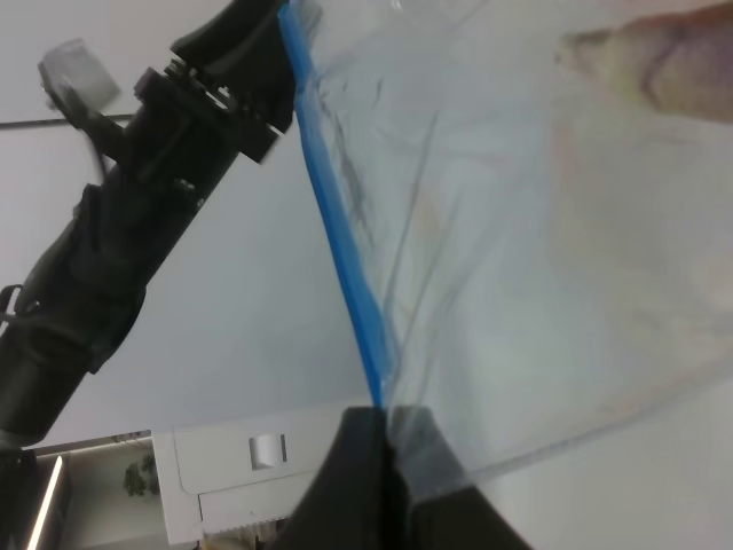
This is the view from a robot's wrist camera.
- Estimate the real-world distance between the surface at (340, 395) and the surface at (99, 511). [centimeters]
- I get 316.8 centimeters.
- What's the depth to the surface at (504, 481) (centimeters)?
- 56.2 centimeters.
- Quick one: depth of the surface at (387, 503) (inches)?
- 4.0 inches, roughly.
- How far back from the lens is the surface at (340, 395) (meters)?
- Somewhere near 0.911 meters.
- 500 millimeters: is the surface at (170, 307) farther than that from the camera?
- Yes
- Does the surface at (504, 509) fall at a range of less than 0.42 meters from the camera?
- No
